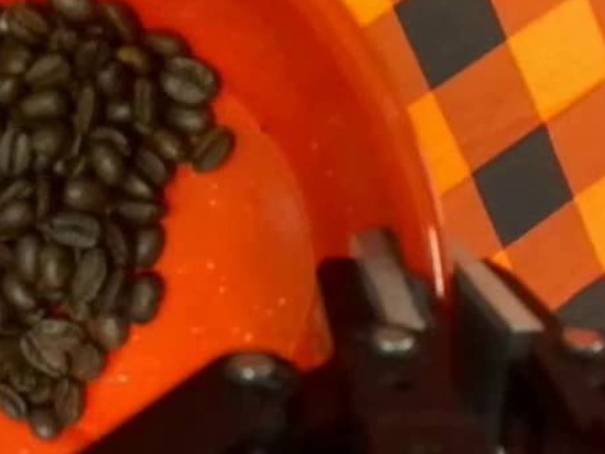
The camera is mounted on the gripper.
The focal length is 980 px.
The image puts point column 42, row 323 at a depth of 0.226 meters.
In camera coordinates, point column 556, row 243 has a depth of 0.450 meters.
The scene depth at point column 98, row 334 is 0.230 meters.
